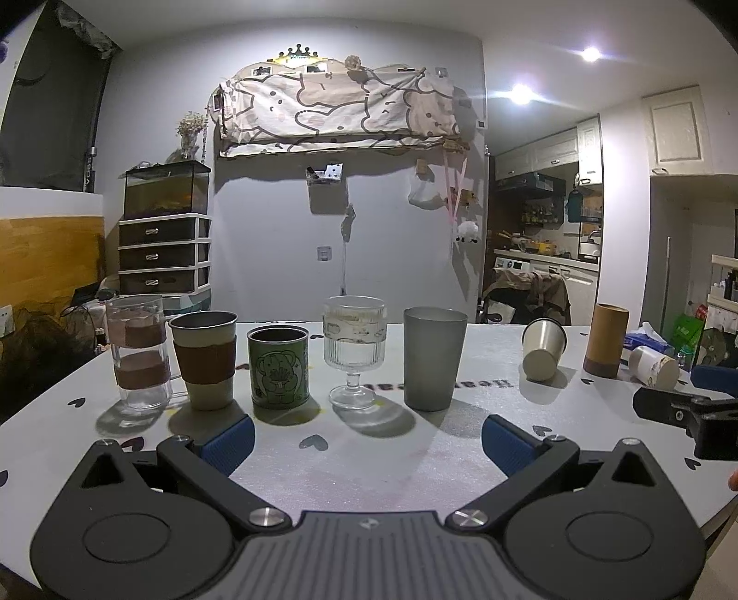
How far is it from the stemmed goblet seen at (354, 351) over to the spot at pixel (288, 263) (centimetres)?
100.8
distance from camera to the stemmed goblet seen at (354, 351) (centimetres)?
36.9
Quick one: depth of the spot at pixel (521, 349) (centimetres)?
62.8
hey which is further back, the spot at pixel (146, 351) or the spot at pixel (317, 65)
spot at pixel (317, 65)
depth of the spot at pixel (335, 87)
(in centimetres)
107.7
